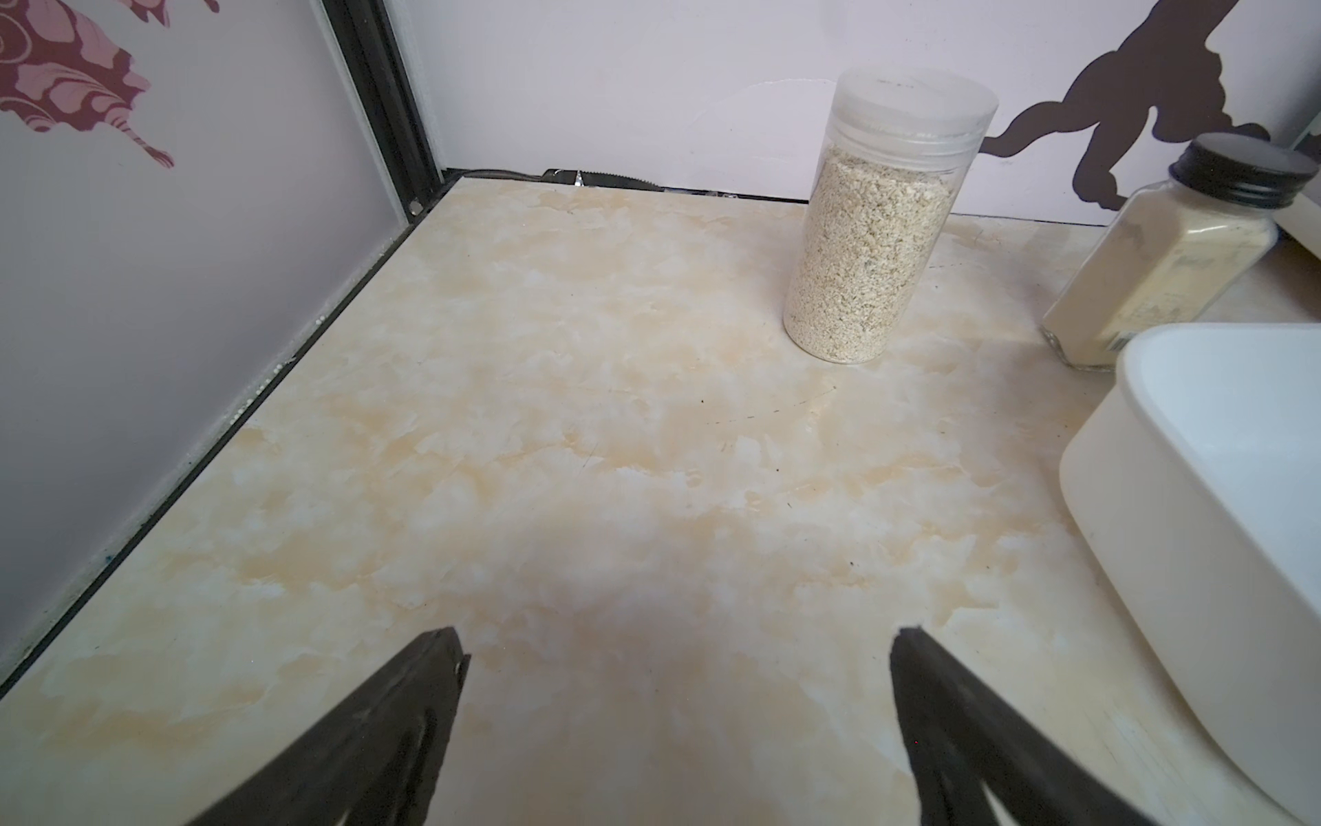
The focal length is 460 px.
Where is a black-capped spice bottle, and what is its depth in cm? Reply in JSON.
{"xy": [1172, 266], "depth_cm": 21.3}
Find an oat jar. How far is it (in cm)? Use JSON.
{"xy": [872, 236], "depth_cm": 21.0}
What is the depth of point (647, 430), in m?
0.225
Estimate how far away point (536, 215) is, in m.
0.362
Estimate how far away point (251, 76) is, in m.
0.289
